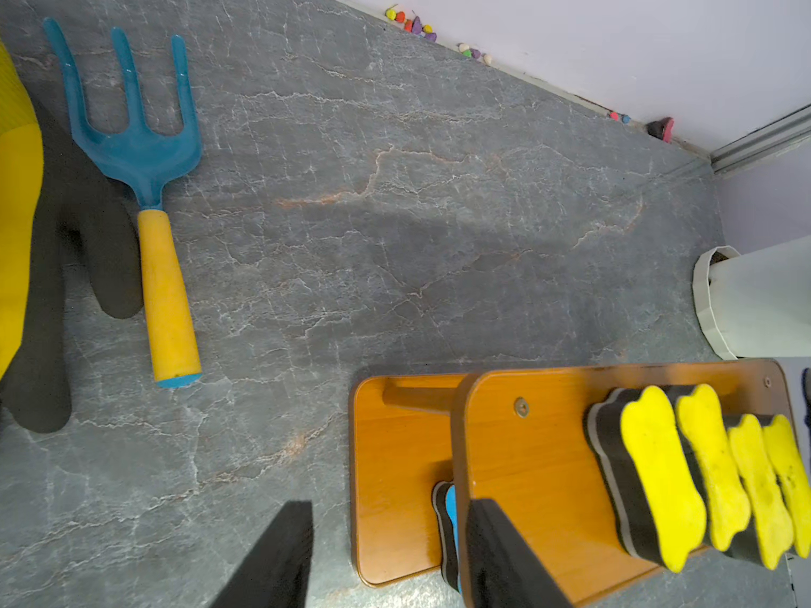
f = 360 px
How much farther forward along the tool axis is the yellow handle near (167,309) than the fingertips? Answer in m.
About 0.129 meters along the axis.
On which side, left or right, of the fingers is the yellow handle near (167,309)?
Left, as far as I can tell.
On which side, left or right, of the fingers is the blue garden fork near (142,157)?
Left.
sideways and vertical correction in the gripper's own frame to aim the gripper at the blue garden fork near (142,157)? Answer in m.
Move 0.154 meters to the left and 0.068 meters up.
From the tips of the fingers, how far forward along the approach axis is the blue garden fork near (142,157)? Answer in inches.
7.3 inches ahead.
